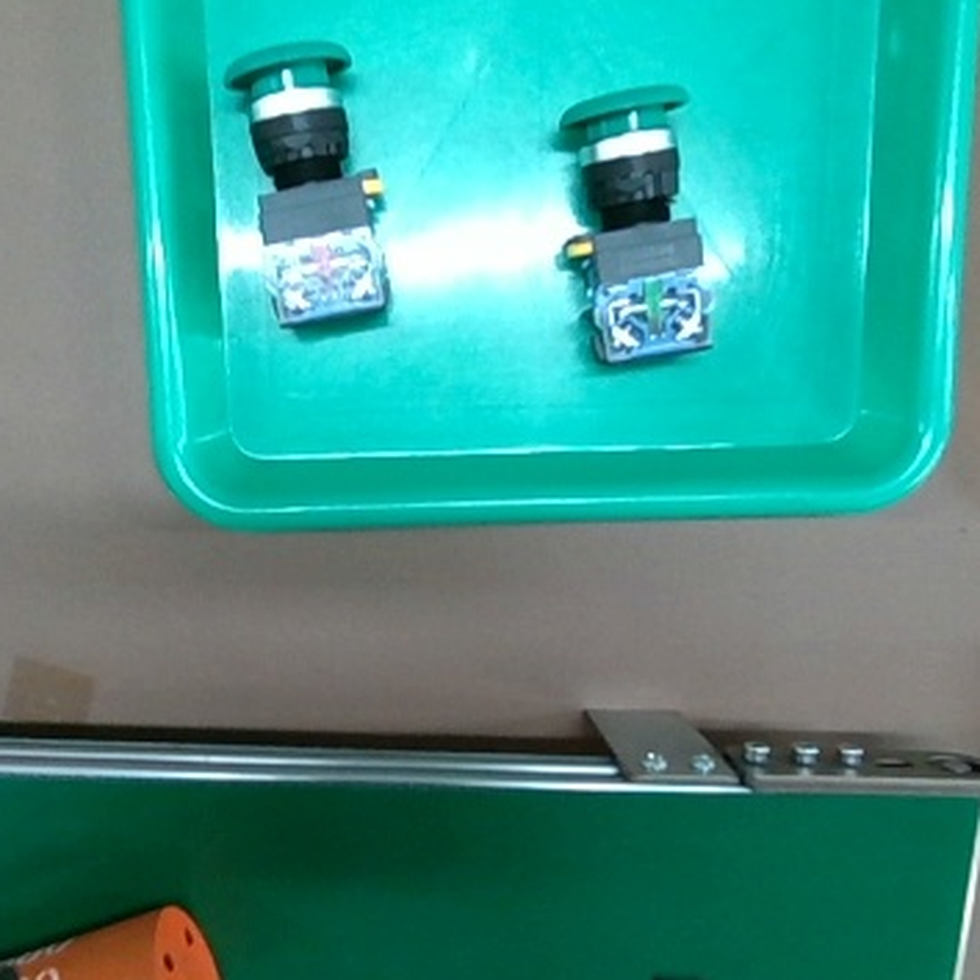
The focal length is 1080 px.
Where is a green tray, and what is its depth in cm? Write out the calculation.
Position in the image: (826, 56)
Opposite edges: (139, 236), (962, 236)
Apparent size = 962 - 139 = 823 px
Actual size: about 25.1 cm
Distance = focal length * actual size / apparent size = 1080 * 25.1 / 823 = 32.9 cm
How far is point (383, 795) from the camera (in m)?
0.314
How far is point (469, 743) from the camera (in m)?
0.384
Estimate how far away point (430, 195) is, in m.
0.347
